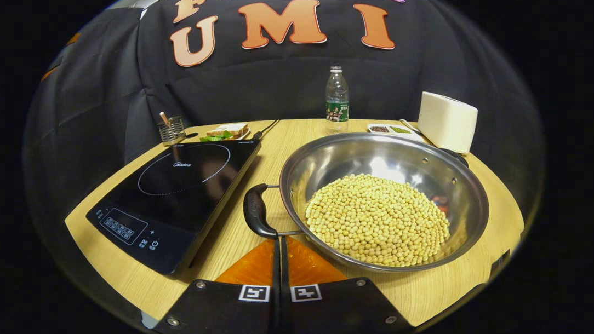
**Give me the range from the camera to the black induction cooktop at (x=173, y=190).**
About 0.205 metres.

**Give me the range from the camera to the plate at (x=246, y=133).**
About 0.526 metres.

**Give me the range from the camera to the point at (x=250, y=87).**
About 0.664 metres.

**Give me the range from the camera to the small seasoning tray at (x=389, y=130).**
About 0.486 metres.

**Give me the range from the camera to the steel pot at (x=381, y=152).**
About 0.291 metres.

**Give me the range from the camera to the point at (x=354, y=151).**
About 0.294 metres.

